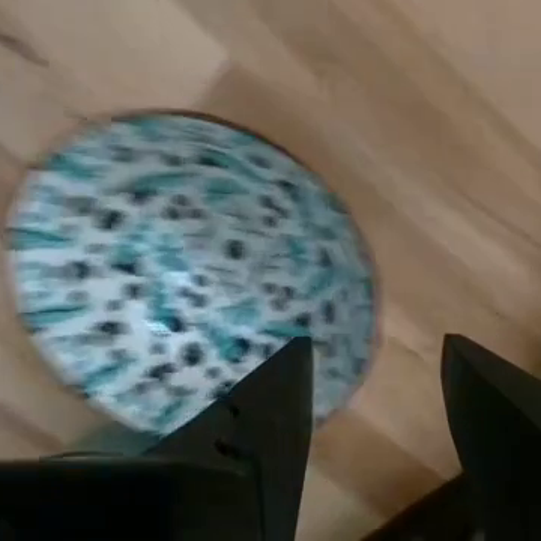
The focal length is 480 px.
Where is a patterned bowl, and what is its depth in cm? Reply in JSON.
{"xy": [215, 232], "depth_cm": 20.5}
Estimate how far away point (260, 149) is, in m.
0.19
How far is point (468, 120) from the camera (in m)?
0.18
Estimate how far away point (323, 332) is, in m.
0.22
